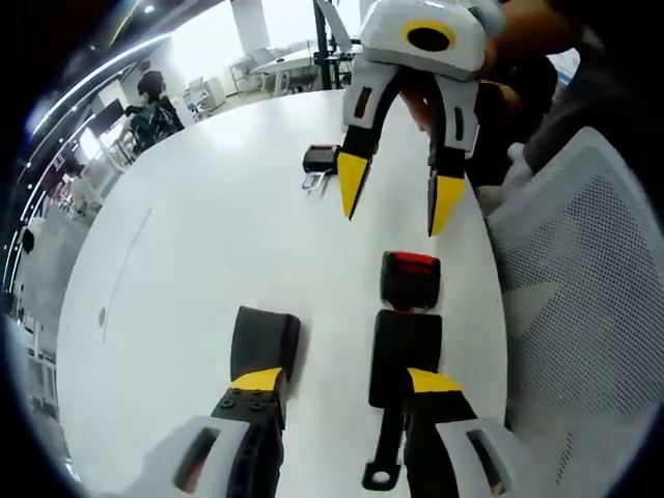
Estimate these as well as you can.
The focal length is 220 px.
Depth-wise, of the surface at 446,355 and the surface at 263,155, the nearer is the surface at 446,355.
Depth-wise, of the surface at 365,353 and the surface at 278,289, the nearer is the surface at 365,353.
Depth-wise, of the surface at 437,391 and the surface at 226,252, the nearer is the surface at 437,391.
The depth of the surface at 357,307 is 0.191 m.
